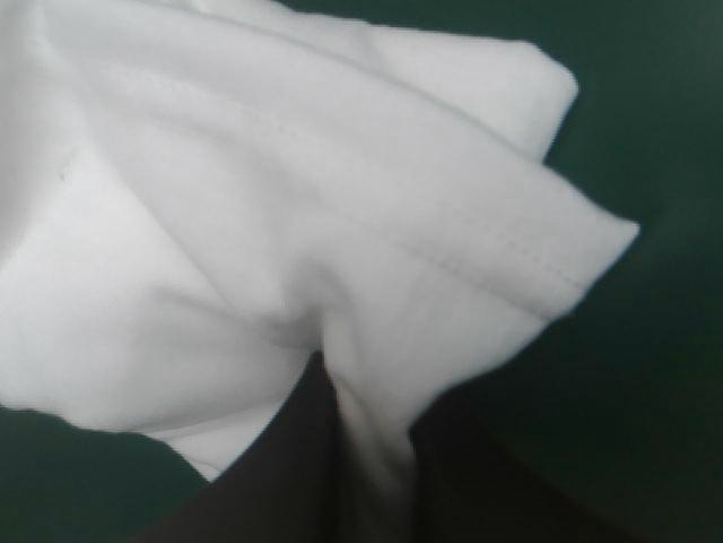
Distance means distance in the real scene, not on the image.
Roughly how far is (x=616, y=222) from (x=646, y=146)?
1.3 cm

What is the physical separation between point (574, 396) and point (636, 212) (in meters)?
0.036

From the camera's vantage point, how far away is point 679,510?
9.8cm

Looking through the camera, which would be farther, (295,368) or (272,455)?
(295,368)

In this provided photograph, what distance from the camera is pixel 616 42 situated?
0.093 m

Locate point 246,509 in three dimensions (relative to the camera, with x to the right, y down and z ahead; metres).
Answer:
(-0.013, 0.031, 0.066)

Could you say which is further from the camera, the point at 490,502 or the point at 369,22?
the point at 369,22

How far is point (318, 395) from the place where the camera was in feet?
0.321

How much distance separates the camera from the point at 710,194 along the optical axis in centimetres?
8.9

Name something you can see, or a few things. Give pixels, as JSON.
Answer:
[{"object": "T-shirt", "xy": [284, 216]}]

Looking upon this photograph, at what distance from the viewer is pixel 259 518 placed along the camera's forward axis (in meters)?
0.064

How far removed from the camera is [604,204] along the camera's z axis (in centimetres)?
9.7

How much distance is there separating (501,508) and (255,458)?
3.4 cm

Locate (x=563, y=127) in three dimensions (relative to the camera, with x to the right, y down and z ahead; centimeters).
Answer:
(3.6, -2.1, 9.9)

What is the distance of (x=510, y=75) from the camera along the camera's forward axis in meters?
0.101

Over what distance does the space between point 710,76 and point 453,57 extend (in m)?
0.041

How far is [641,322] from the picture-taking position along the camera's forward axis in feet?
0.318
